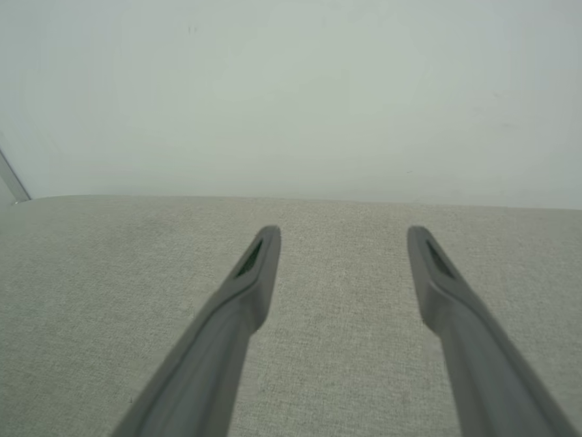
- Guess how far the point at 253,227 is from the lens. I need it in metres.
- Around 0.435 metres.
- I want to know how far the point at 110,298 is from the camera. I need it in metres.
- Around 0.351 metres.
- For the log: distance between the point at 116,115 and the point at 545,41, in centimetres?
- Around 81.4 centimetres.
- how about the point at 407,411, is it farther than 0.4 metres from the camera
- No.
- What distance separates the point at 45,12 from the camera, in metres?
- Around 0.652 metres.
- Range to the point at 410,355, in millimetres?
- Around 238 millimetres.
